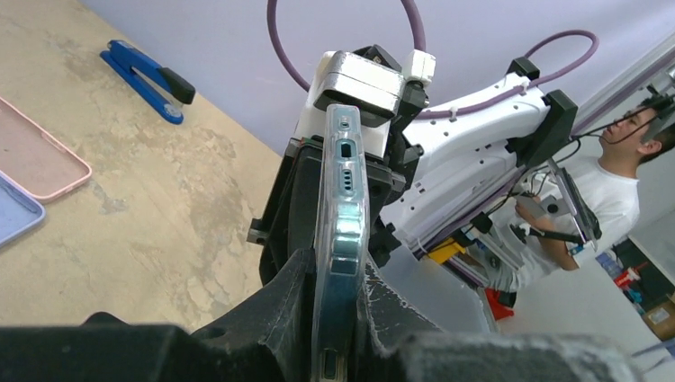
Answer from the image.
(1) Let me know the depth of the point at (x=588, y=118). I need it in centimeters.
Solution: Around 72.3 cm.
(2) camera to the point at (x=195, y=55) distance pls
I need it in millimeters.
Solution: 731 mm from the camera.
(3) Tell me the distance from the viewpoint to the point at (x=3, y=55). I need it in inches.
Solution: Around 18.8 in.
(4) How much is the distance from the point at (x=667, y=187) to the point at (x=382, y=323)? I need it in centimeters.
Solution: About 345.3 cm.
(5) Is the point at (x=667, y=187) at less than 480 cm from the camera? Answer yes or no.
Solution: yes
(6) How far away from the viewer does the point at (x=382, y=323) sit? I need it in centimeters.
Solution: The depth is 7.6 cm.
